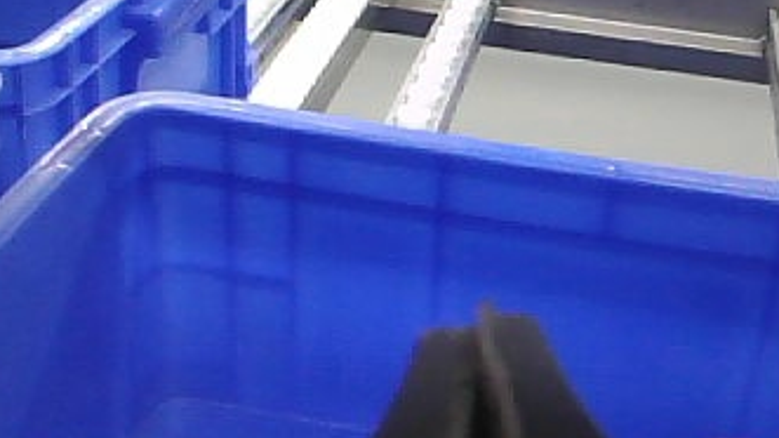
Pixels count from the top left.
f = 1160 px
What direction, left or right, puts the gripper in line with the box at <650, 180>? -> Right, as far as I can tell.
The box at <650, 180> — depth? -> That's 462 mm.
